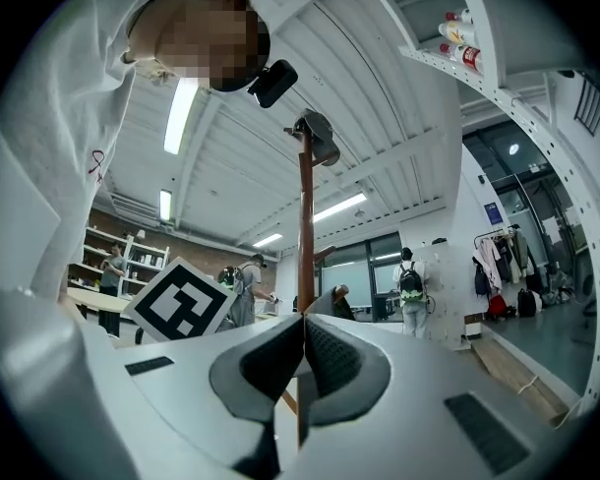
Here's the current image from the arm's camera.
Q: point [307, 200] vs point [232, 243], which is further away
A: point [232, 243]
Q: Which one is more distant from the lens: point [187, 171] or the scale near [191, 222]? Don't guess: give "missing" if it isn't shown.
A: missing
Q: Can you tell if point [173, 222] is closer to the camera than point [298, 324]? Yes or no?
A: no
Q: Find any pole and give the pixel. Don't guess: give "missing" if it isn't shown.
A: [306, 233]
